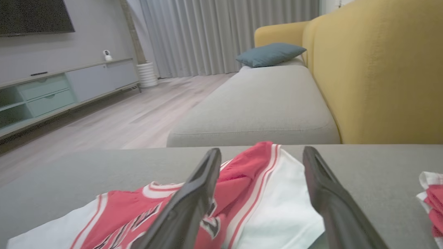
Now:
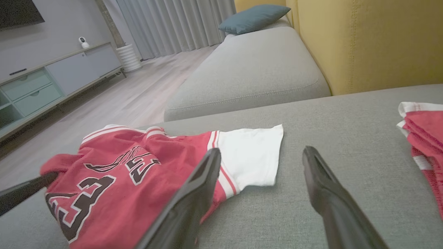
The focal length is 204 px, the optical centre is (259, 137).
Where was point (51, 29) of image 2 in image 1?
[79, 39]
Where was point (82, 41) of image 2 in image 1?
[106, 53]
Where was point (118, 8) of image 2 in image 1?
[146, 29]
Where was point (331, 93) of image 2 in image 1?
[340, 140]
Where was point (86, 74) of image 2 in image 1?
[103, 84]
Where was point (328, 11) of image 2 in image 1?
[344, 58]
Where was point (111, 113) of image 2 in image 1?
[118, 125]
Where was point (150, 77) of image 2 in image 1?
[164, 96]
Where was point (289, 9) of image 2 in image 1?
[304, 50]
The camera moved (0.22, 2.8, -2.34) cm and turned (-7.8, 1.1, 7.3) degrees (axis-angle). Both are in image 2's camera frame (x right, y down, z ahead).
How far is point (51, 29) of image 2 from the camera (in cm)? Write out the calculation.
In image 1: (79, 39)
Lens distortion: too large to triangulate
Depth by eye ≈ 222.1 cm
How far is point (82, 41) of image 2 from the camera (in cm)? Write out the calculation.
In image 1: (106, 53)
Lens distortion: too large to triangulate
Depth by eye ≈ 254.0 cm
